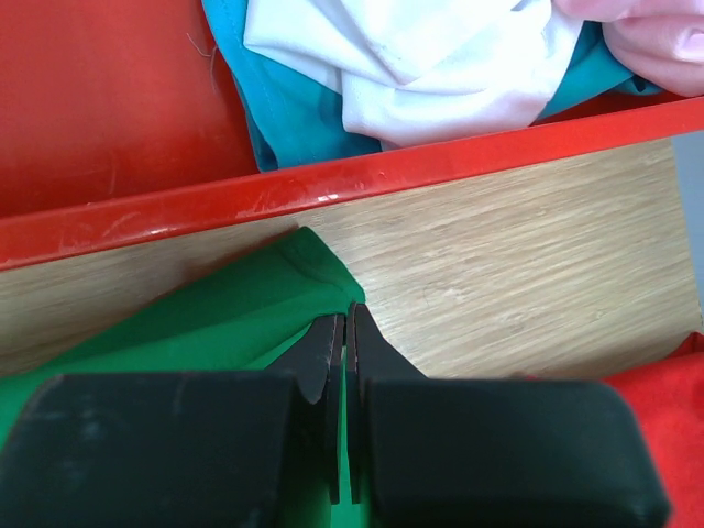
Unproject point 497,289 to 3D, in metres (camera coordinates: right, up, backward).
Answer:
(0.083, -0.015, -0.247)

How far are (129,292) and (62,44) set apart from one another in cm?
10.9

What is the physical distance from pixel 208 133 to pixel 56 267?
3.47 inches

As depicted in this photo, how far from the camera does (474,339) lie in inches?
9.58

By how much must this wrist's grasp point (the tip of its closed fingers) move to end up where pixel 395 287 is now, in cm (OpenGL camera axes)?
(2.5, 0.5, -7.9)

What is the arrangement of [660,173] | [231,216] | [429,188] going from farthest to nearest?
[660,173] → [429,188] → [231,216]

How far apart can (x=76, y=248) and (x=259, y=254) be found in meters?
0.093

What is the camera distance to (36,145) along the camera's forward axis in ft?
0.588

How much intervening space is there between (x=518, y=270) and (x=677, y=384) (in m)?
0.112

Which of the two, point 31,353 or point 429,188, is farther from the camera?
point 429,188

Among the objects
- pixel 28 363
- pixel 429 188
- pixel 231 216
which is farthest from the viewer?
pixel 429 188

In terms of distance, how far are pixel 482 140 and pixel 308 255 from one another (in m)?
0.096

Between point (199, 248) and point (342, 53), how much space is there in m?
0.106

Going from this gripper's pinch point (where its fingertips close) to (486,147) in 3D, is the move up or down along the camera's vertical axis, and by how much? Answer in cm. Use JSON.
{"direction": "up", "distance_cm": 5.9}

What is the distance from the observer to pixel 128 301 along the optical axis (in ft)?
0.632

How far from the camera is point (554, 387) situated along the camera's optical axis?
0.035 m

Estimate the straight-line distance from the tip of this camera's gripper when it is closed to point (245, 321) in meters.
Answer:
0.067

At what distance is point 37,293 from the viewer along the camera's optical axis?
183mm

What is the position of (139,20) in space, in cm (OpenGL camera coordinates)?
(-9.5, 10.8, -18.8)

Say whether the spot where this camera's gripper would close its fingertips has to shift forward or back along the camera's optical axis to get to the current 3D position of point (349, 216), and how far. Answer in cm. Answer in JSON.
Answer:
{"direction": "forward", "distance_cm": 7.1}

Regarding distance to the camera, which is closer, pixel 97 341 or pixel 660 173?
pixel 97 341

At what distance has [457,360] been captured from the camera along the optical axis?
0.241m

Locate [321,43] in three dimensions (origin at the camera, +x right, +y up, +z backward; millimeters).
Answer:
(-12, 86, -168)

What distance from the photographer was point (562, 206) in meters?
0.258

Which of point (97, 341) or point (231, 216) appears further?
point (97, 341)

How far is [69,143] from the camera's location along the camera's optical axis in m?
0.183

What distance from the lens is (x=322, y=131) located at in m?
0.189
